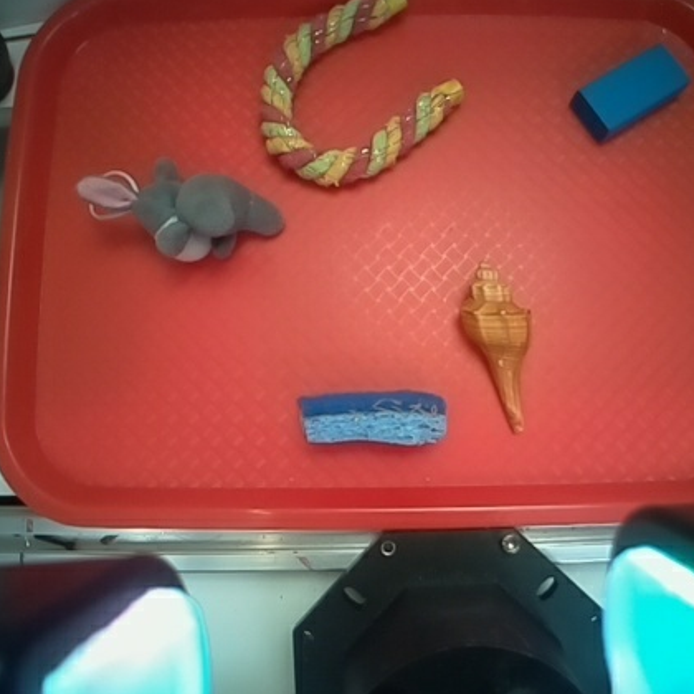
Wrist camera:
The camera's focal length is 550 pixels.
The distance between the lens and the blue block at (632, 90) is 0.298m.
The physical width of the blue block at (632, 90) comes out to 0.032m.
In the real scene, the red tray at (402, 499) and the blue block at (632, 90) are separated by 0.259m, point to point.
